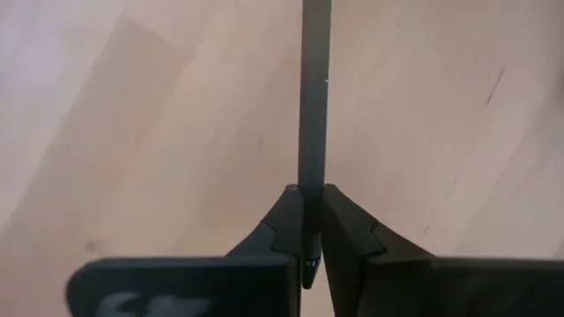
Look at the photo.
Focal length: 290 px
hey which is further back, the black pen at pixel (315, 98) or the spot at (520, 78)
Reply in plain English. As for the black pen at pixel (315, 98) and the spot at (520, 78), the farther away is the spot at (520, 78).
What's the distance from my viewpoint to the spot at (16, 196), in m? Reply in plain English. The spot at (16, 196) appears at a camera distance of 0.165 m.
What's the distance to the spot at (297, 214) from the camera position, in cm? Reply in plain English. The range from the camera to the spot at (297, 214) is 8.2 cm.
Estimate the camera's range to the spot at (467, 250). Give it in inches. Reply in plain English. From the lens, the spot at (467, 250) is about 6.4 in away.
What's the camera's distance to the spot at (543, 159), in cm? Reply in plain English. The estimated depth of the spot at (543, 159) from the camera is 16.4 cm.
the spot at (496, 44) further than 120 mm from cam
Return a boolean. True
